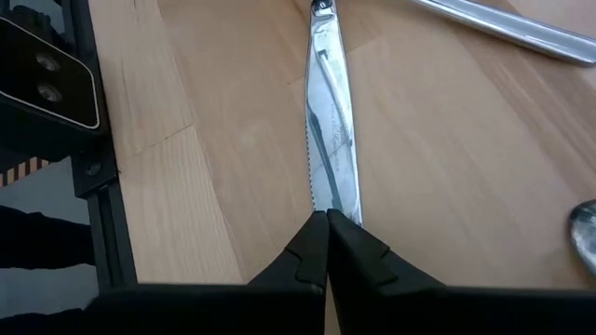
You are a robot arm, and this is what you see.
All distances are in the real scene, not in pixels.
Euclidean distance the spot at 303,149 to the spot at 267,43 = 0.05 m.
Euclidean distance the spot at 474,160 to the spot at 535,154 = 0.02 m.
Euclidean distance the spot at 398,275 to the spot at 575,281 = 0.06 m.
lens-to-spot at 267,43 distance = 0.12 m.
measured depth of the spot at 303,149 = 0.10 m.
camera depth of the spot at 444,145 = 0.09 m.
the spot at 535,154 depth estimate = 0.10 m.
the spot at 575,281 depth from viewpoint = 0.08 m.
